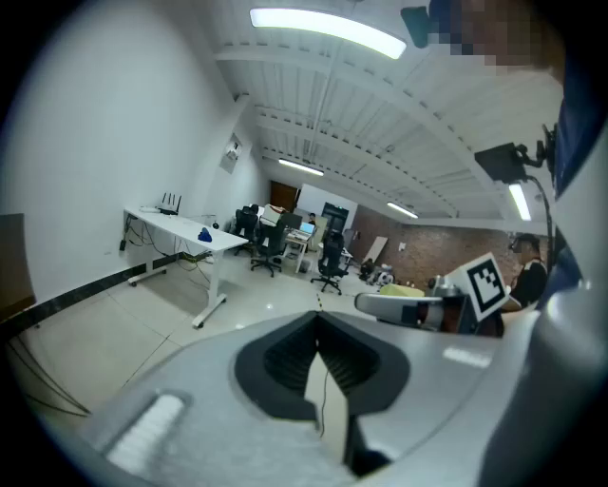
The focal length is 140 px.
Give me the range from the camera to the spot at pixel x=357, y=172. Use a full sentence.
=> The spot at pixel x=357, y=172 appears at a camera distance of 3.51 meters.
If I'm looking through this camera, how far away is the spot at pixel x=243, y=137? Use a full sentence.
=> The spot at pixel x=243, y=137 sits 2.07 meters from the camera.
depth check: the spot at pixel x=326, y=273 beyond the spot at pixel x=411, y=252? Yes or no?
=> no
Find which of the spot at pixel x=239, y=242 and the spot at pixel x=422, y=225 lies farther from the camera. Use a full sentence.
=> Looking at the spot at pixel x=239, y=242 and the spot at pixel x=422, y=225, the one further back is the spot at pixel x=422, y=225.
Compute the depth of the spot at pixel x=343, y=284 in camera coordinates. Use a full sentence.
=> The z-distance from the camera to the spot at pixel x=343, y=284 is 3.27 meters.
